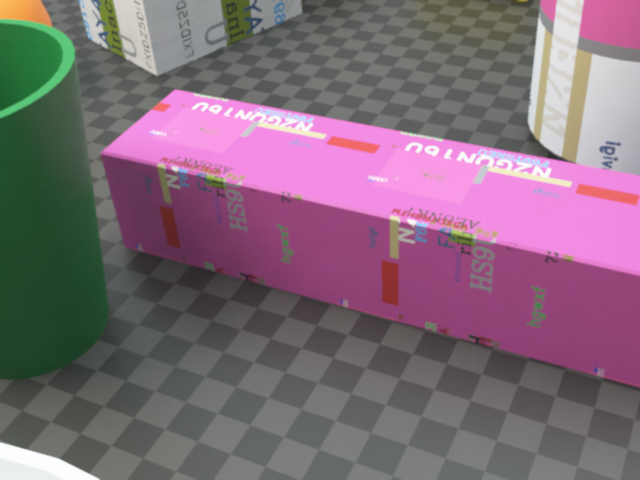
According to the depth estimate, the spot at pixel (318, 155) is 26.3 centimetres from the camera.
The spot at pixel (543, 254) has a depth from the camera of 22.1 centimetres.
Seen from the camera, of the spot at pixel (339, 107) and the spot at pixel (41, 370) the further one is the spot at pixel (339, 107).
